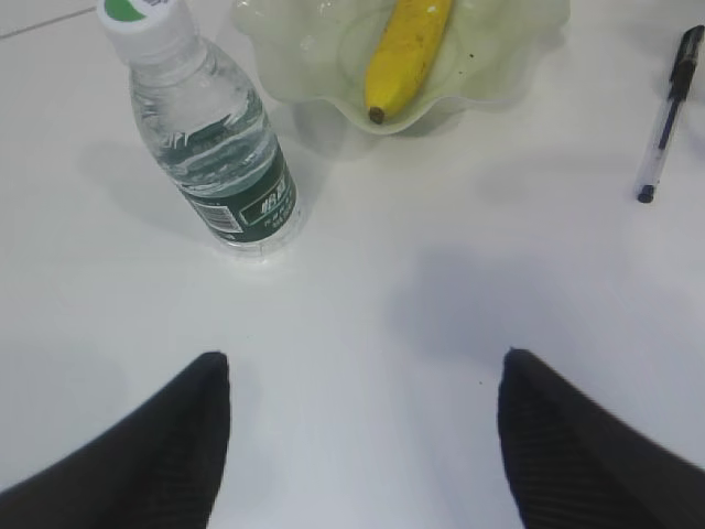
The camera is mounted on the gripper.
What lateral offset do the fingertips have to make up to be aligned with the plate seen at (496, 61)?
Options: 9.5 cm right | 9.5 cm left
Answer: 9.5 cm right
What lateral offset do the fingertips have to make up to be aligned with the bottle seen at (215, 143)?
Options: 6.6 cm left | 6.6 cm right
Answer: 6.6 cm left
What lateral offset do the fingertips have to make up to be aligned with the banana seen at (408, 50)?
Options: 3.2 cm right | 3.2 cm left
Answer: 3.2 cm right
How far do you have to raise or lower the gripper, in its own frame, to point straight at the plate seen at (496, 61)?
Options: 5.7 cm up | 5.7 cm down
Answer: 5.7 cm up
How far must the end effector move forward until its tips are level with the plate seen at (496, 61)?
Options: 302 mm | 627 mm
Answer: 302 mm
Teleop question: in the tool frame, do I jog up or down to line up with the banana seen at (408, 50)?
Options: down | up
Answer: up
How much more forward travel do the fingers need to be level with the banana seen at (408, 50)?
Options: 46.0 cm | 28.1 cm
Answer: 28.1 cm
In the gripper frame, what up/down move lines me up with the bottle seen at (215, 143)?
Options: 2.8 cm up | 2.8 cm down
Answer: 2.8 cm up
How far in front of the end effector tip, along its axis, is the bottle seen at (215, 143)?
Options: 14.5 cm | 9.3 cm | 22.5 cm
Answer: 14.5 cm
